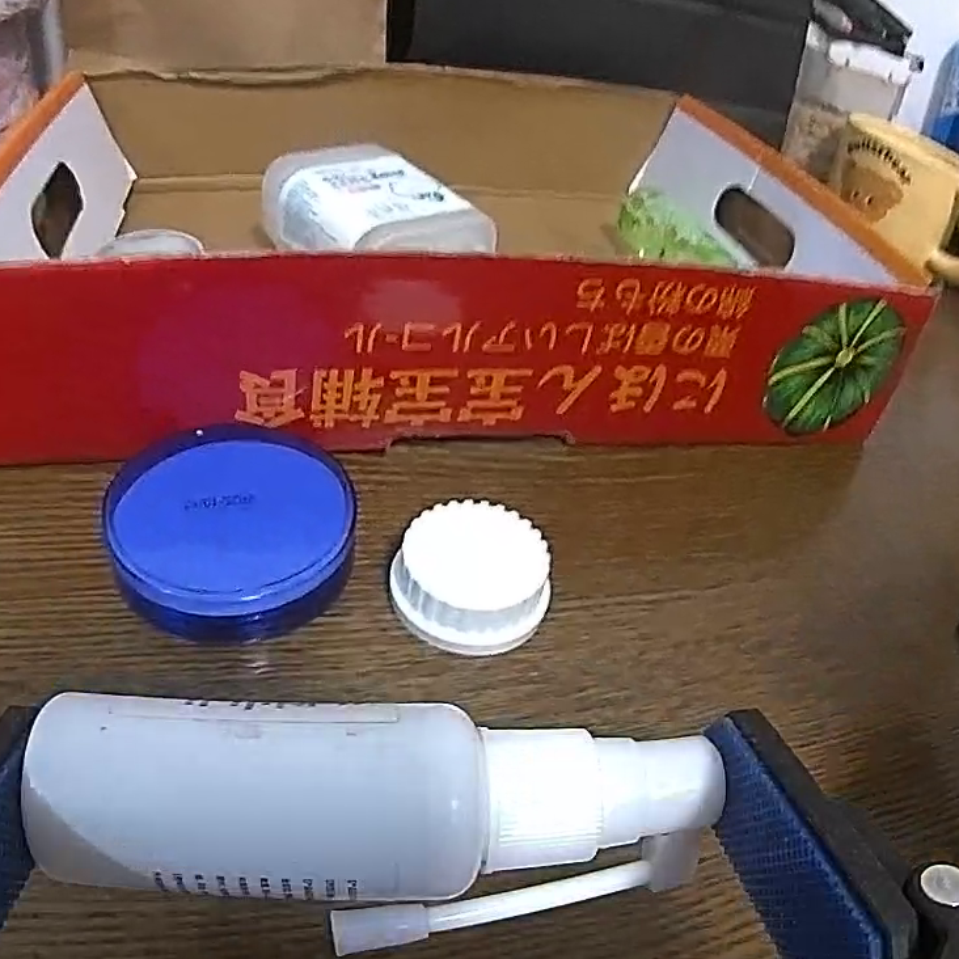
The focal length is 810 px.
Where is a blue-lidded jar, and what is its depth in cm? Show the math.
Position in the image: (229, 531)
Opposite edges: (104, 532), (354, 532)
Span in the image = 354 − 104 = 250 px
True span ≈ 6.3 cm
Depth = focal length × true span / span in the image = 810 × 6.3 / 250 = 20.4 cm
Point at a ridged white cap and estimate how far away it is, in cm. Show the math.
Position in the image: (469, 583)
Opposite edges: (399, 546), (546, 609)
Span in the image = √((546 − 399)² + (609 − 546)²) = 160 px
True span ≈ 3.9 cm
Depth = focal length × true span / span in the image = 810 × 3.9 / 160 = 19.7 cm
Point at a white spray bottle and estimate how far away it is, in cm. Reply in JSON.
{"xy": [346, 808], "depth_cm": 9.3}
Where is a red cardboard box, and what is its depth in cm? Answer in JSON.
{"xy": [62, 359], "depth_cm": 20.5}
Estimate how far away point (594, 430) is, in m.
0.25
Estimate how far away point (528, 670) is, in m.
0.19
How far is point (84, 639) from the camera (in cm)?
18.5
